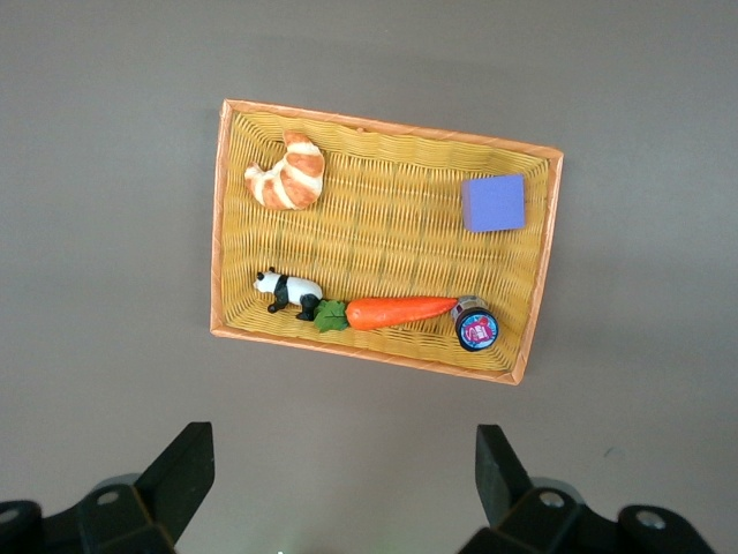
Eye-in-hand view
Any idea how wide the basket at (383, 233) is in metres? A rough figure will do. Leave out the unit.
0.28
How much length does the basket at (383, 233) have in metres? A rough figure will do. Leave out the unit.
0.40
